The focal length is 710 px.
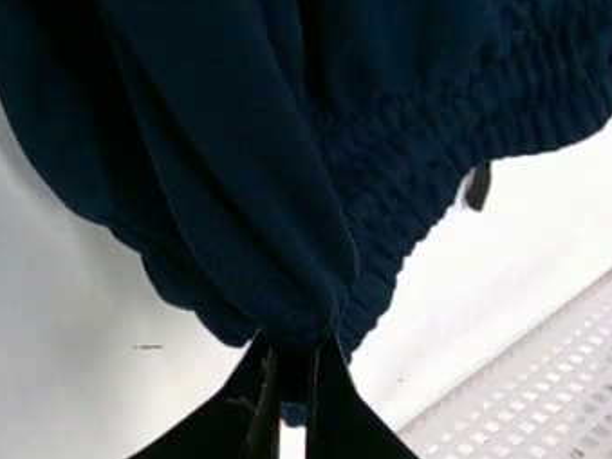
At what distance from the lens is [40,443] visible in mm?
206

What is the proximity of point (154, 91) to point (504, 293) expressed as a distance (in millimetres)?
281

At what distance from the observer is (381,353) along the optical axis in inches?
12.34

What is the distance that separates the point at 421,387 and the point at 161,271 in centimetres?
23.0

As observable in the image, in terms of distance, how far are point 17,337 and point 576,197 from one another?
0.955ft

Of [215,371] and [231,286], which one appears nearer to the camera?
[231,286]

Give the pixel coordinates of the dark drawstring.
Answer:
[475,190]

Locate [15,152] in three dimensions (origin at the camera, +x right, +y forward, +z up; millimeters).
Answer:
(-64, 158, 17)

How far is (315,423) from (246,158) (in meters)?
0.055

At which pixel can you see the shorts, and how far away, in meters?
[327,76], 0.163 meters

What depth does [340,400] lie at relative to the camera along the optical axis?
101 millimetres

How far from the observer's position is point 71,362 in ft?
0.652

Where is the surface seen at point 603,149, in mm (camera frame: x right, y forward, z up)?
(155, 364, 42)

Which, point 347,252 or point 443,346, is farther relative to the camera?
point 443,346

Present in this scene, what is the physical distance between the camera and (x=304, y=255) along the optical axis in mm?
135

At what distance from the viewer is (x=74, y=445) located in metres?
0.216

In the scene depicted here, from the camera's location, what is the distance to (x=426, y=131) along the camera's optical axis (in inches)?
7.20

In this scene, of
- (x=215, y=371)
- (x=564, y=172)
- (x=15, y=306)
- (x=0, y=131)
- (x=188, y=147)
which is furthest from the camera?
(x=564, y=172)

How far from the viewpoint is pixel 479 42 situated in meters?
0.173
